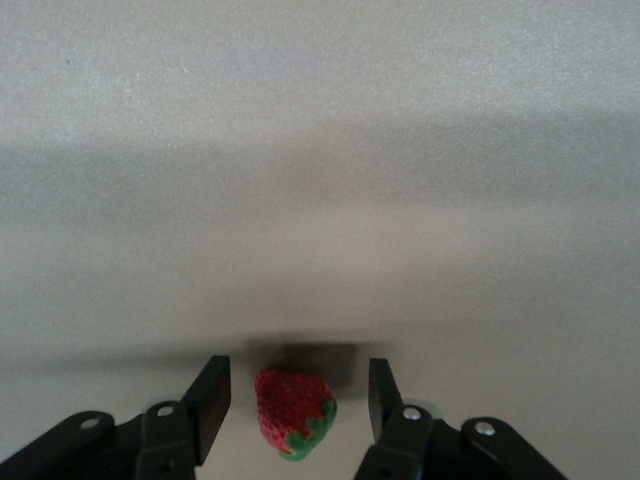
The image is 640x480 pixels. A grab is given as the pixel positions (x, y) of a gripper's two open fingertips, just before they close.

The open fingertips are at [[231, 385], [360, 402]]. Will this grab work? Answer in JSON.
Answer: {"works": true}

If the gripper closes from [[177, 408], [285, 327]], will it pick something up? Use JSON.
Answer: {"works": false, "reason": "misses"}

